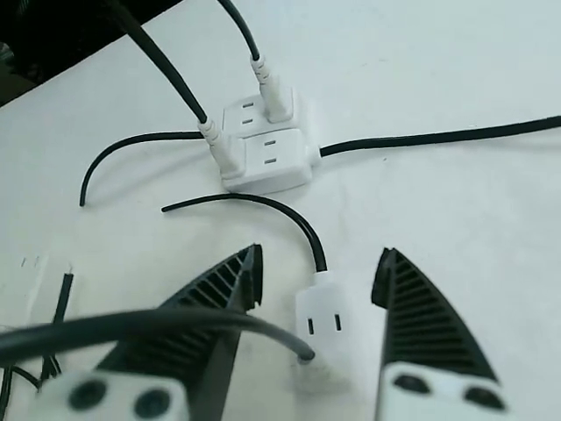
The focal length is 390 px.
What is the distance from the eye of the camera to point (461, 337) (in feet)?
0.30

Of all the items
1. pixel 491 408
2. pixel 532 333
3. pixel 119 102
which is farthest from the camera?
pixel 119 102

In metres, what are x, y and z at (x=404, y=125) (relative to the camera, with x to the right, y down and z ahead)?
(0.065, -0.048, 0.222)

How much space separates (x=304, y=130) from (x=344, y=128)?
2.4 cm

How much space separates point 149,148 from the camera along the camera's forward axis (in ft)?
0.96

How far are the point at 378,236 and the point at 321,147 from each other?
6.8cm

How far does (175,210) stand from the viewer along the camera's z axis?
0.843 feet

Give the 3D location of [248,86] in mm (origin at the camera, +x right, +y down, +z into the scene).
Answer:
(-28, -89, 282)

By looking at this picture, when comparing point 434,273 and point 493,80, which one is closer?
point 434,273

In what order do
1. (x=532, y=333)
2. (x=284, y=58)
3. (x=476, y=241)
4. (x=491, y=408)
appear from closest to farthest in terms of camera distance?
(x=491, y=408) < (x=532, y=333) < (x=476, y=241) < (x=284, y=58)

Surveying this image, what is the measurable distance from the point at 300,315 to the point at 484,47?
0.592 ft

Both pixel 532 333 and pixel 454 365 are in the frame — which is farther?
pixel 532 333

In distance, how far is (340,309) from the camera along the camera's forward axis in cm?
18.6

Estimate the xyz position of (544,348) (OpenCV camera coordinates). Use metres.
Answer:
(0.101, 0.054, 0.156)

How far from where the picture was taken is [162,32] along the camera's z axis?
0.35 meters

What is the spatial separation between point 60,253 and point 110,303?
0.225 feet

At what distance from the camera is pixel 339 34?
270mm

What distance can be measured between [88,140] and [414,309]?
308 millimetres

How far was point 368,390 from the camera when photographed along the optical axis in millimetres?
171

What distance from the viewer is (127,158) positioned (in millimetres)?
297

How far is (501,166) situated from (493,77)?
55 millimetres

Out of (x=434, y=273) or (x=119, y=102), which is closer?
(x=434, y=273)

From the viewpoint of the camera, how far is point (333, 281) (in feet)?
0.64
